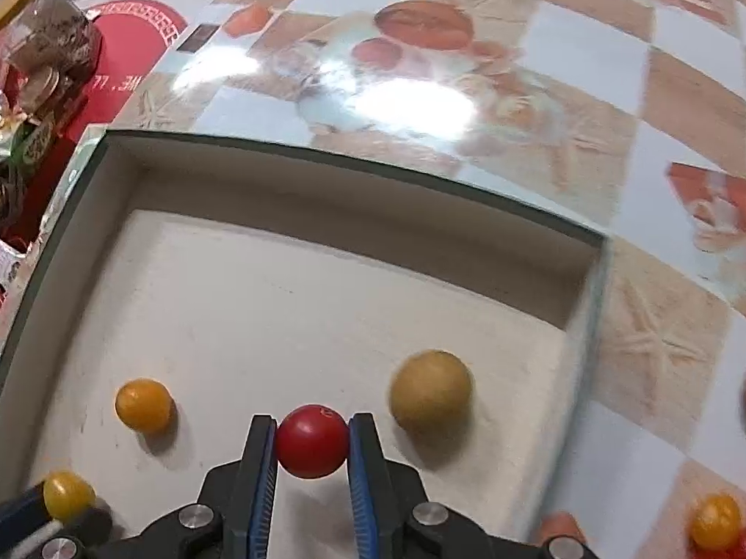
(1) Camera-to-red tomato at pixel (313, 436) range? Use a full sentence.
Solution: The camera is separated from the red tomato at pixel (313, 436) by 0.111 m.
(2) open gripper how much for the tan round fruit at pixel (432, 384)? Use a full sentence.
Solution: The tan round fruit at pixel (432, 384) measures 0.025 m across.
